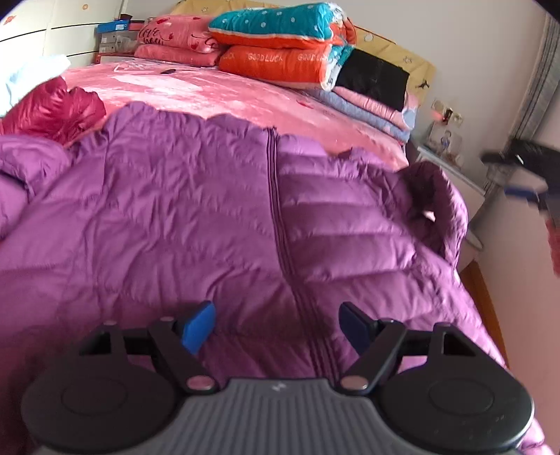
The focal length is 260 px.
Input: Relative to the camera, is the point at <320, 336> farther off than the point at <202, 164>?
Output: no
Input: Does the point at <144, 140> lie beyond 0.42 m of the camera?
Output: no
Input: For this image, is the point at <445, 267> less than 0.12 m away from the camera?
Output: no
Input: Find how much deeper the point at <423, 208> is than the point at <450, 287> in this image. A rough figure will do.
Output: Close to 0.06 m.
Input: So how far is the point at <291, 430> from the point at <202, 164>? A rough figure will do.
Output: I get 0.25 m.
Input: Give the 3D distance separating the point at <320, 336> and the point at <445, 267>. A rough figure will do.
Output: Approximately 0.21 m.
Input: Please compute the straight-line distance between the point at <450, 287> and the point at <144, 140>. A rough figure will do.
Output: Roughly 0.38 m in a straight line.
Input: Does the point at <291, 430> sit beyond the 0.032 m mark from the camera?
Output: yes
